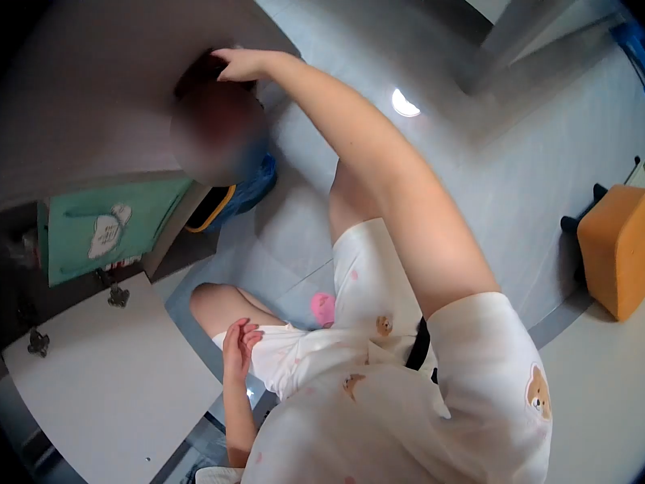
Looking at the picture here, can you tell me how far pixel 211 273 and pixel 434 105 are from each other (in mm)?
856

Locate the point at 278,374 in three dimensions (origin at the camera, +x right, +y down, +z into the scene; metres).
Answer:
(-0.095, 0.276, 0.462)

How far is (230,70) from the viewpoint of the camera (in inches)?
9.59

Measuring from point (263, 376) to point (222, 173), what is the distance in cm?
41.4

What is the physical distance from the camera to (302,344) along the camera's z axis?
17.51 inches

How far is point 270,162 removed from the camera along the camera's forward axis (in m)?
0.59

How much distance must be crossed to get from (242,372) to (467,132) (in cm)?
75.6

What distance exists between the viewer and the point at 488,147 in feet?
1.65

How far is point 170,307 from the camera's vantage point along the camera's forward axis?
808 mm

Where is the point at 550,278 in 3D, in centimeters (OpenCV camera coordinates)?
(68.7, 10.7, 50.4)

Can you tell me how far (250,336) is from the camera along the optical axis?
0.48 meters

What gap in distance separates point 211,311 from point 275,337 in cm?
17.3

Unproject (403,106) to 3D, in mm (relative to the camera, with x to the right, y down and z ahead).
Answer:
(196, -337, 522)

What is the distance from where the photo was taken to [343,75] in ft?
1.75

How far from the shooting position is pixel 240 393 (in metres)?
0.39

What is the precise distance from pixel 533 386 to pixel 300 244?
2.136 feet

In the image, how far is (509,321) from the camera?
0.12 m
